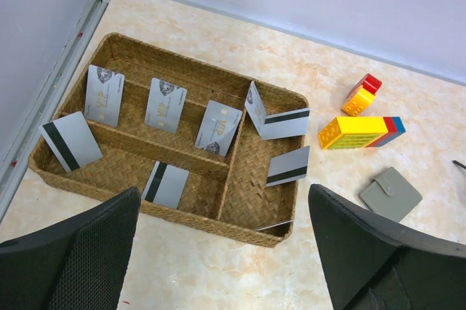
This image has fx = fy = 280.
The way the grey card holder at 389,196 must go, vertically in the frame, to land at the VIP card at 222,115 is up.
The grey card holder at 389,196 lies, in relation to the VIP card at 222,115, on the right side of it in the image.
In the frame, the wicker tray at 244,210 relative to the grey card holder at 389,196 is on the left.
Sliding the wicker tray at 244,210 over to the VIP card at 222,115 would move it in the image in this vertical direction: up.
